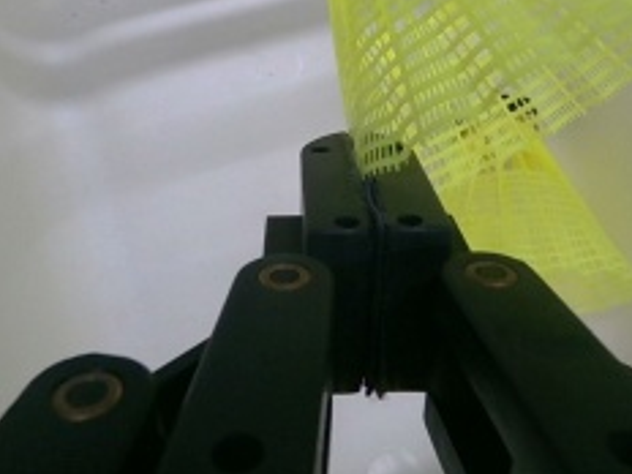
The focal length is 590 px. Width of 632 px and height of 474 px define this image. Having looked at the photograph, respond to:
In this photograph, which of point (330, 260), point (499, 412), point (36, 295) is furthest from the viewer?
point (36, 295)

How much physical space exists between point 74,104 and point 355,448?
14.7 centimetres

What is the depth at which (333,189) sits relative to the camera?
0.099 metres

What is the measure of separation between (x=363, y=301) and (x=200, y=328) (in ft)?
0.385

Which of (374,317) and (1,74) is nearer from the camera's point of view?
(374,317)

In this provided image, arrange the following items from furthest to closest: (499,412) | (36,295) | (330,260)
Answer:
1. (36,295)
2. (330,260)
3. (499,412)

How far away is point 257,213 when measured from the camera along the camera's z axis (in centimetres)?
19.8

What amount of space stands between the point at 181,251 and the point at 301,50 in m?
0.080

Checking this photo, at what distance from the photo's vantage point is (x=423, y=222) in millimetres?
86

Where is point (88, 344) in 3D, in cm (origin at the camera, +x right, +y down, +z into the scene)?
(-7.3, 3.4, 19.1)

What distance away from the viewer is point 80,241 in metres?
0.192

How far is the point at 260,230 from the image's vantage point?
7.77 inches

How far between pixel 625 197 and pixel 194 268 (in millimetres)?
157

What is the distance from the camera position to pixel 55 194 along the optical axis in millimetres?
191

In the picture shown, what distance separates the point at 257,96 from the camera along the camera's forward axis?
0.652 feet

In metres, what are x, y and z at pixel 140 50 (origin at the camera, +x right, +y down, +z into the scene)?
(-0.059, -0.063, 0.195)

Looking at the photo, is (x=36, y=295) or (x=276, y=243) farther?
(x=36, y=295)

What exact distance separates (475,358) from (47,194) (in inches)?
6.46

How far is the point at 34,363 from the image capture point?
189 millimetres

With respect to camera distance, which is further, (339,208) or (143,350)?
(143,350)

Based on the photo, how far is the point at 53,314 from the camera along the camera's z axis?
0.190 m

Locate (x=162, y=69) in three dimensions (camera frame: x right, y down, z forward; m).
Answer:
(-0.052, -0.057, 0.196)

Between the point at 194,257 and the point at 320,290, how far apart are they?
0.125 metres
